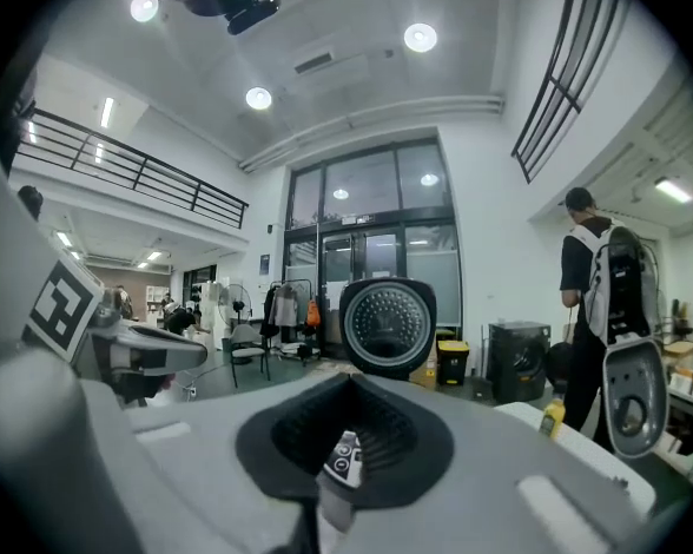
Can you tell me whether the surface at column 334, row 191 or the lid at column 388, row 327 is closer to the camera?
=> the lid at column 388, row 327
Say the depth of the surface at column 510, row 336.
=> about 4.5 ft
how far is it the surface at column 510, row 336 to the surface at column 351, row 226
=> about 9.7 ft
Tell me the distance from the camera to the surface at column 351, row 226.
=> about 10.9 ft
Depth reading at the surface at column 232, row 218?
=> about 12.7 ft
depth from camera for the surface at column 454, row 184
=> about 8.1 ft
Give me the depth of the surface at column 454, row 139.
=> about 8.3 ft
